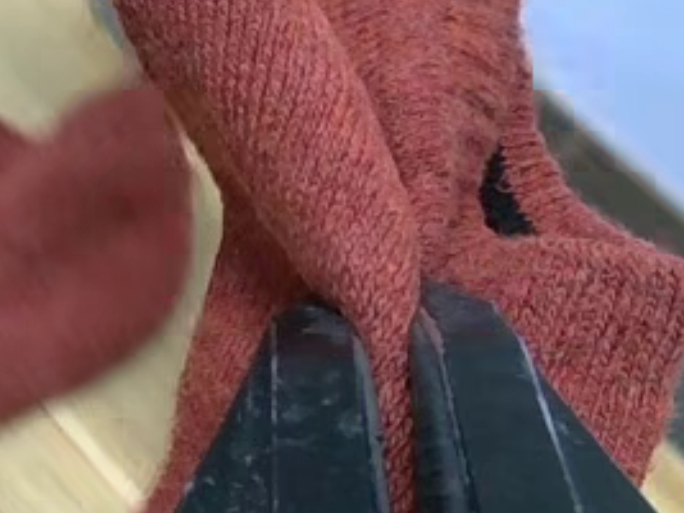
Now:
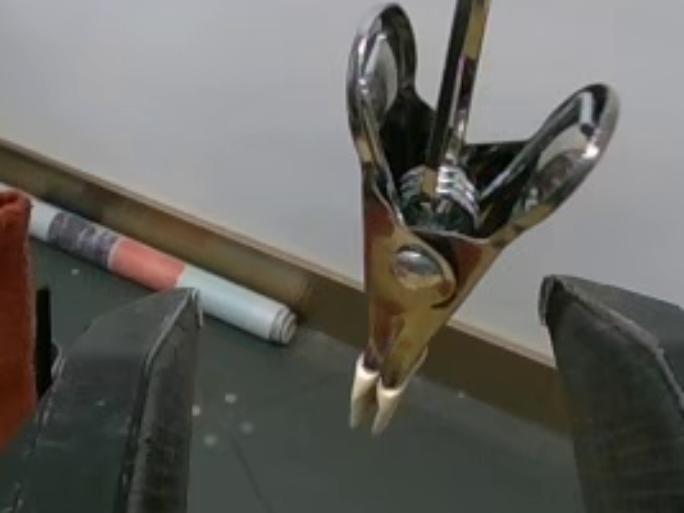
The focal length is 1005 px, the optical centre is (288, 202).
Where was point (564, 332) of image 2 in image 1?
on the gripper
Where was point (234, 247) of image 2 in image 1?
hidden
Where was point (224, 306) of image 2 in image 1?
hidden
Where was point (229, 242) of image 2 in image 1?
hidden
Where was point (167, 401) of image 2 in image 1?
on the gripper
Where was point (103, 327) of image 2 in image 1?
on the gripper
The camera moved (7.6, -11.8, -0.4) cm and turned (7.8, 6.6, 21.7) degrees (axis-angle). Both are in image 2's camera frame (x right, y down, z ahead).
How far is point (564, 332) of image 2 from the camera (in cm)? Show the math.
In image 1: it moves with the camera, so can't triangulate
Depth by eye ≈ 10.2 cm
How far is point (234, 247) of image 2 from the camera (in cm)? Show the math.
In image 1: hidden, so can't triangulate
Depth by eye ≈ 128.4 cm
